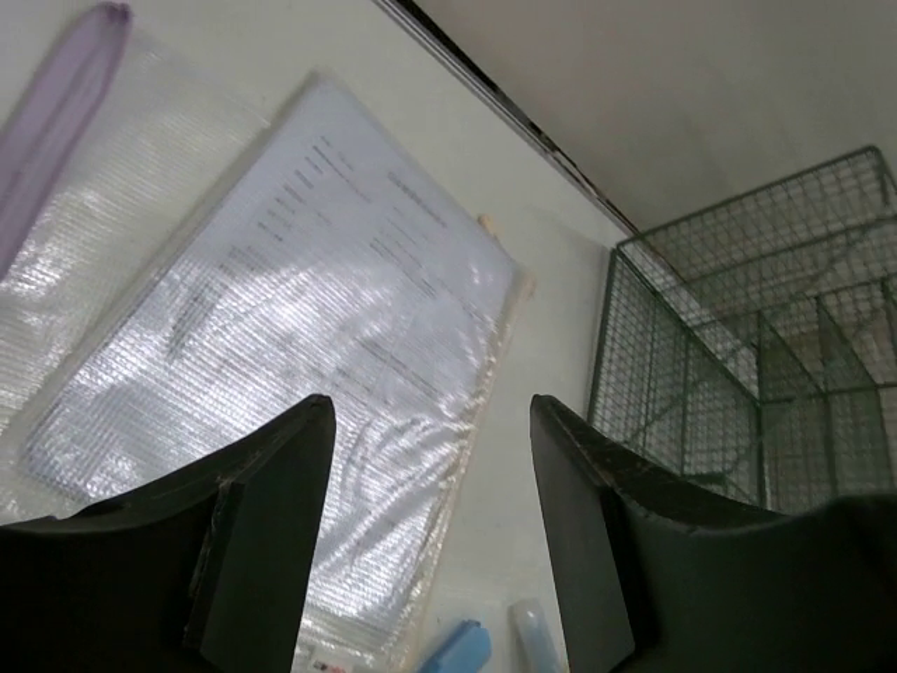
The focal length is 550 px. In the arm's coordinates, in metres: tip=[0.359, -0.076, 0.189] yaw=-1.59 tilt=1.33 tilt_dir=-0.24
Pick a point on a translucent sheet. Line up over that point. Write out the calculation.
Translucent sheet: at (338, 279)
Going straight down, the gripper lands at: (203, 470)
Offset right in the picture ≈ 0.065 m
Offset up in the picture ≈ 0.127 m
Picture right, in the arm's axes = (cos(yaw), sin(yaw)) = (cos(-1.59), sin(-1.59)) = (-0.019, -1.000)
Picture up, in the arm's axes = (-sin(yaw), cos(yaw)) = (1.000, -0.019)
Move = offset right * picture right + offset up * picture up = 0.065 * (-0.019, -1.000) + 0.127 * (1.000, -0.019) = (0.126, -0.067) m
Goal = tip + move = (0.359, -0.076) + (0.126, -0.067) = (0.485, -0.143) m
Distance to move = sqrt(0.126^2 + (-0.067)^2) = 0.143 m
Lined up before moving (within 0.02 m)? 0.143 >= 0.02, so no
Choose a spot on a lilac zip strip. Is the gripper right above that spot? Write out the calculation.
Lilac zip strip: at (70, 84)
Going straight down, the gripper lands at: (203, 470)
Offset right in the picture ≈ -0.097 m
Offset up in the picture ≈ 0.184 m
Picture right, in the arm's axes = (cos(yaw), sin(yaw)) = (cos(-1.59), sin(-1.59)) = (-0.019, -1.000)
Picture up, in the arm's axes = (-sin(yaw), cos(yaw)) = (1.000, -0.019)
Move = offset right * picture right + offset up * picture up = -0.097 * (-0.019, -1.000) + 0.184 * (1.000, -0.019) = (0.186, 0.094) m
Goal = tip + move = (0.359, -0.076) + (0.186, 0.094) = (0.545, 0.018) m
Distance to move = sqrt(0.186^2 + 0.094^2) = 0.208 m
Lined up (within 0.02 m)? 0.208 >= 0.02, so no
